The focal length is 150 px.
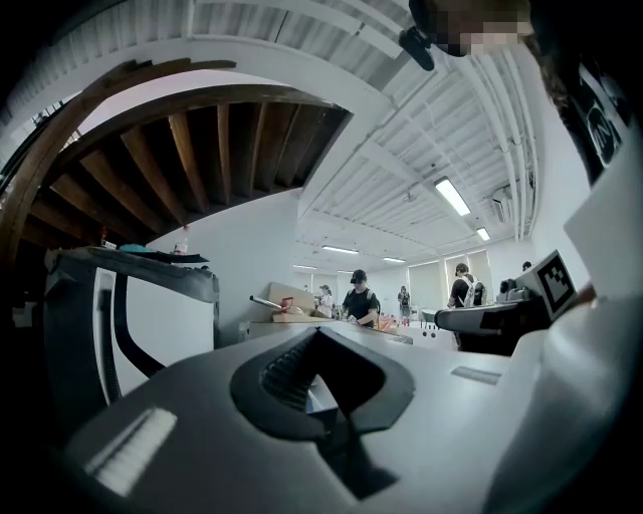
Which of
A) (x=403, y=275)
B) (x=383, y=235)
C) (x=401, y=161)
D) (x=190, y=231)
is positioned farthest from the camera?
(x=403, y=275)

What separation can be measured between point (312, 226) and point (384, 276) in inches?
148.28

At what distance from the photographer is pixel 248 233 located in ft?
5.61

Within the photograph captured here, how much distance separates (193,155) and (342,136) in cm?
125.8

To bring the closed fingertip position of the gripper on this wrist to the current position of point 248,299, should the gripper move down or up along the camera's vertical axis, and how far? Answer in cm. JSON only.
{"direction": "down", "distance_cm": 44.2}

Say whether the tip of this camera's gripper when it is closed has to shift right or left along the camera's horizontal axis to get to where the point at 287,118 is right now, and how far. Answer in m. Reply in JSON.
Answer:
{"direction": "left", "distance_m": 0.234}

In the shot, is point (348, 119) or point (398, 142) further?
point (398, 142)

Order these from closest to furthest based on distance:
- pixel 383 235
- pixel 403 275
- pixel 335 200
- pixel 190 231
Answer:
pixel 190 231 < pixel 335 200 < pixel 383 235 < pixel 403 275

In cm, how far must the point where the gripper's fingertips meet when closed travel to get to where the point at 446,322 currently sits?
15.5

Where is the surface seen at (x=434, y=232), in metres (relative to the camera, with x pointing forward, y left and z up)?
(3.510, -3.180, 0.632)

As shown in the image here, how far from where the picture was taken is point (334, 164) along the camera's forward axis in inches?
60.99

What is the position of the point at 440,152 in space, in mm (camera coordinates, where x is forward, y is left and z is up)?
(1200, -1350, 1137)

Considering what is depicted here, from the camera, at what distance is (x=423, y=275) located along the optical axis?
17.287 feet

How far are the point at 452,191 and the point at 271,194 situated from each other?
247.1 centimetres

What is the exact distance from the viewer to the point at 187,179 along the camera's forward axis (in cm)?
89.8

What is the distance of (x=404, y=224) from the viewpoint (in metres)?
3.31

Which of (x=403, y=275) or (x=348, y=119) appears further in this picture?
(x=403, y=275)

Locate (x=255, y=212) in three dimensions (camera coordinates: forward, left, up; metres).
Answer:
(1.787, 0.767, 0.542)

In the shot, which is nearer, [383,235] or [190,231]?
[190,231]

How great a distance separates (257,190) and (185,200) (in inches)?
33.90

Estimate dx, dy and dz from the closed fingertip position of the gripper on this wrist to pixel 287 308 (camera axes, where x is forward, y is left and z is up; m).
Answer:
(1.043, 0.240, -0.367)

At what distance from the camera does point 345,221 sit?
131.95 inches

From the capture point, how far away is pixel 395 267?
556.3 centimetres

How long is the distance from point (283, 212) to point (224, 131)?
1.28 meters

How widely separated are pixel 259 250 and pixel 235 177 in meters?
0.86

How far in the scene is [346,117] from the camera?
111.1cm

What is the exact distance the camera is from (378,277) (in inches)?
230.60
